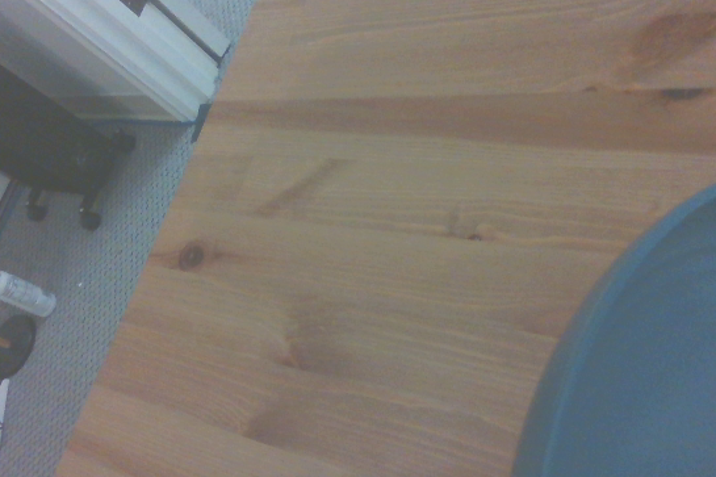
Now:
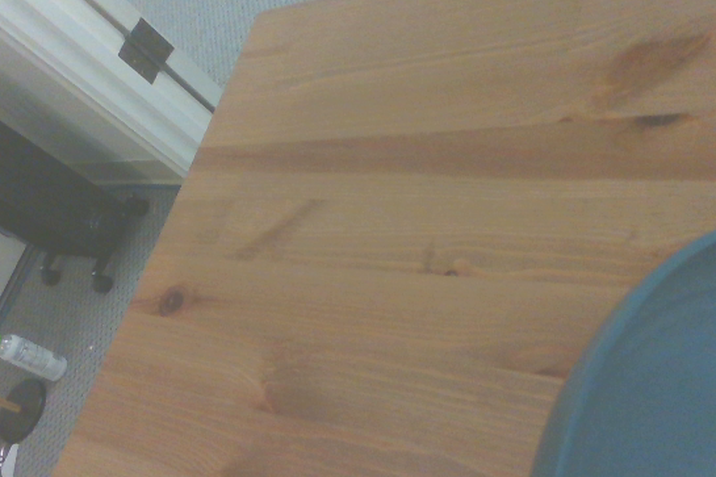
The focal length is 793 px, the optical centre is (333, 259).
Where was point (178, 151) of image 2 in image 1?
[165, 86]
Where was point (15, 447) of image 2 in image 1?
[5, 382]
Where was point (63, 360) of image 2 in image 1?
[52, 297]
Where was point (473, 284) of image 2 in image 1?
[497, 250]
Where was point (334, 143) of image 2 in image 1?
[354, 103]
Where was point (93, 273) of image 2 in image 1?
[81, 210]
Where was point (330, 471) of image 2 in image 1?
[357, 425]
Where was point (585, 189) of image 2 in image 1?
[608, 160]
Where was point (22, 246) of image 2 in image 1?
[7, 181]
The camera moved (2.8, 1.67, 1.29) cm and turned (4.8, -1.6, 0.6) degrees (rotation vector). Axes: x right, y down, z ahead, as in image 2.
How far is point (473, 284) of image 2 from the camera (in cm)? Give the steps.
Match in image 1: (497, 250)
Lens distortion: small
Without the rotation = (497, 250) rotated by (-4.8, 1.6, -0.6) degrees = (521, 315)
Shift in x = 521 - 473 = 48 px
Pixels from centre = 521 - 333 = 188 px
Depth = (focal length * move right - pixels from centre * move ahead) / shift = (793 * 2.8 - 188 * 1.29) / 48 = (2220.4 - 242.52) / 48 = 1977.88 / 48 = 41.2 cm
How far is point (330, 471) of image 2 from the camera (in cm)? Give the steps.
Match in image 1: (357, 425)
Lens distortion: small
Without the rotation = (357, 425) rotated by (-4.8, 1.6, -0.6) degrees = (382, 496)
Shift in x = 382 - 330 = 52 px
Pixels from centre = 382 - 333 = 49 px
Depth = (focal length * move right - pixels from centre * move ahead) / shift = (793 * 2.8 - 49 * 1.29) / 52 = (2220.4 - 63.21) / 52 = 2157.19 / 52 = 41.5 cm
